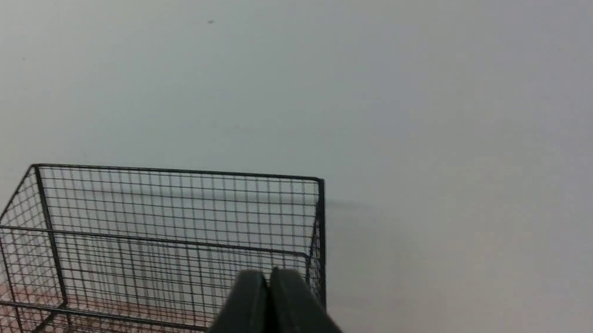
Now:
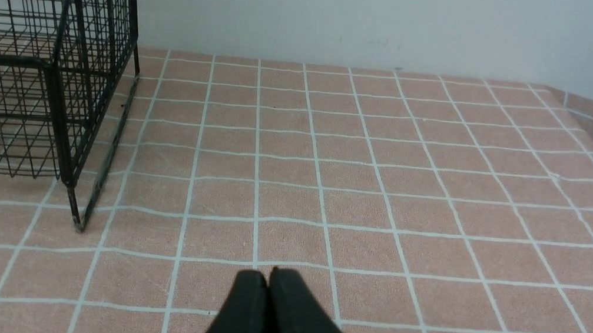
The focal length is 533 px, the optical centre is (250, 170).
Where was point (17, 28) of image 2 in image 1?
hidden
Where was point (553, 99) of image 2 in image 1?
out of view
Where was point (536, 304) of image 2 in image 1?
out of view
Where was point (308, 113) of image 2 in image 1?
out of view
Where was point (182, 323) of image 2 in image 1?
out of view
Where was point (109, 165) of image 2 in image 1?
out of view
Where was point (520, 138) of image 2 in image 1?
out of view
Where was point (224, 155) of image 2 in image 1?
out of view
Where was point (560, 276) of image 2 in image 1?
out of view
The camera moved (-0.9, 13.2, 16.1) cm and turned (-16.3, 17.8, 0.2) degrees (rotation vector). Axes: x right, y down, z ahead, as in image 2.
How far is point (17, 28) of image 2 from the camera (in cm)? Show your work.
Same point in image 1: hidden, so can't triangulate
Depth by eye: about 58.2 cm
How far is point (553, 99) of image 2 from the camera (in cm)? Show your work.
Same point in image 1: out of view, so can't triangulate
Depth by eye: about 58.7 cm
